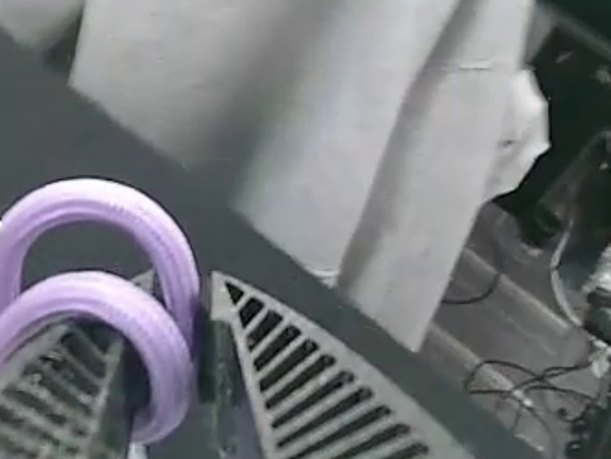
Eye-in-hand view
Input: Find the real distance, not the image one, between the surface at (x=172, y=249) and the surface at (x=78, y=448). Roughly is fine.
Output: approx. 37 mm
Input: Estimate the camera's range to the surface at (x=172, y=249). Roughly is fine.
Output: approx. 126 mm
Input: Could you check which is nearer to the camera, the surface at (x=78, y=448) or the surface at (x=246, y=244)?
Output: the surface at (x=78, y=448)
Input: Where along the depth axis is the surface at (x=218, y=70), counting from the camera? Roughly is fine.
Output: approx. 576 mm
